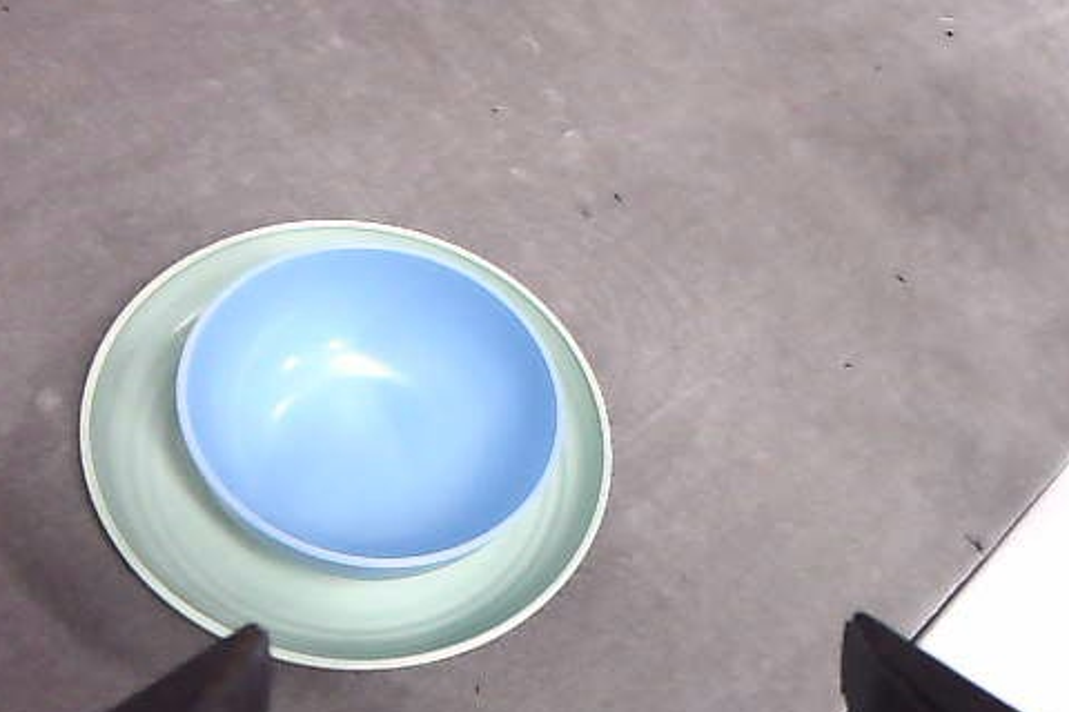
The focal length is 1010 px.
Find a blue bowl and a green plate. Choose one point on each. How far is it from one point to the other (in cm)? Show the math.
Blue bowl: at (368, 399), depth ~ 41.9 cm
Green plate: at (214, 570), depth ~ 35.7 cm
Gap in the image plane ~ 7.4 cm
Depth gap = 41.9 - 35.7 = 6.2 cm
Straight-line distance = sqrt(gap in the image plane**2 + depth gap**2) = sqrt(7.4**2 + 6.2**2) = 9.7 cm
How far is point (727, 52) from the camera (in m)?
0.633
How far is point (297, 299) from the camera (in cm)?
40.3
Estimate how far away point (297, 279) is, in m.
0.399
